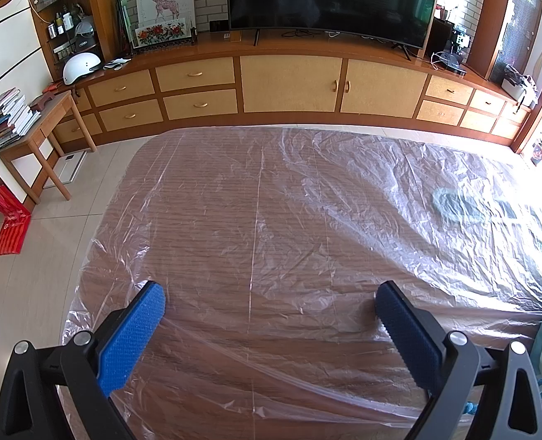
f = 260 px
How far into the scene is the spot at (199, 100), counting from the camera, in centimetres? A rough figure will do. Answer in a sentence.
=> The distance from the camera to the spot at (199, 100) is 129 cm.
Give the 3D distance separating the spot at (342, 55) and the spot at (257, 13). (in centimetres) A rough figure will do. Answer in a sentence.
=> The distance of the spot at (342, 55) from the spot at (257, 13) is about 52 cm.
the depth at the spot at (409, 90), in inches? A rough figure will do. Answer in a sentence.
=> From the viewpoint of this photo, the spot at (409, 90) is 50 in away.
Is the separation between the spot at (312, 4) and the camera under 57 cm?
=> no
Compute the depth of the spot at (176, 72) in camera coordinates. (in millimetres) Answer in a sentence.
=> In camera coordinates, the spot at (176, 72) has a depth of 1139 mm.
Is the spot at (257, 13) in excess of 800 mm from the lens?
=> yes
